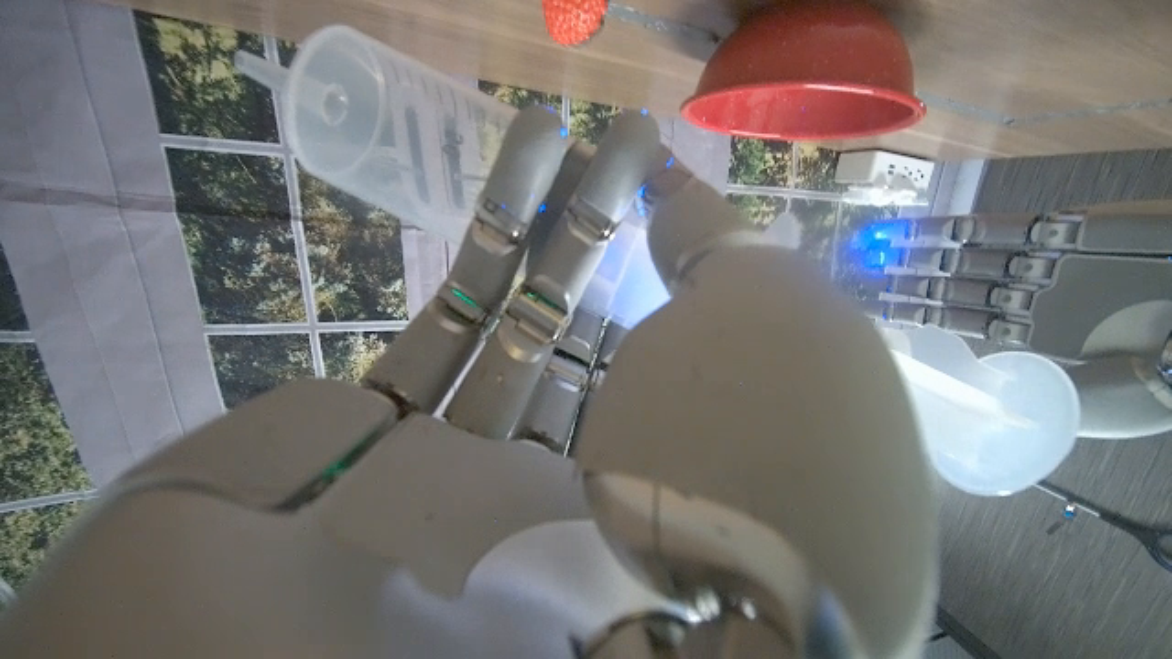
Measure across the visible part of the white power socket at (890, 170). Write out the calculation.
Real size ≈ 14.7 cm
Edges: (838, 164), (931, 175)
Size in pixels = √((931 - 838)² + (175 - 164)²) = 94 px
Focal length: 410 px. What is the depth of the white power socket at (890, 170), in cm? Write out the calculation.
Distance = focal length × real size / size in pixels = 410 × 14.7 / 94 = 64.1 cm
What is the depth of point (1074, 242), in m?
0.240
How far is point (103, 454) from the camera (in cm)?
50.2
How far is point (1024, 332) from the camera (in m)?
0.265
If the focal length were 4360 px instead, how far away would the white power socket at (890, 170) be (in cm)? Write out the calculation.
Distance = focal length × real size / size in pixels = 4360 × 14.7 / 94 = 681.8 cm
